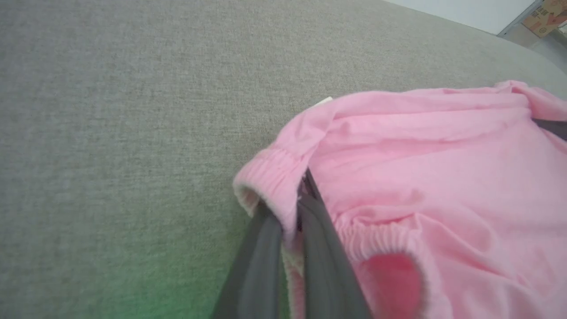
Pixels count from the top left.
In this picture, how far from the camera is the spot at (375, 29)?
About 20.9 cm from the camera.
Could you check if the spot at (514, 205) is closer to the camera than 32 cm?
yep
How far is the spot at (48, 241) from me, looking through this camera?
Approximately 7.5 cm.
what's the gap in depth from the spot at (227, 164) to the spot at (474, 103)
About 7.5 cm.
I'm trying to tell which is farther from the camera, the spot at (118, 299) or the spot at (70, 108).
The spot at (70, 108), it's more distant.
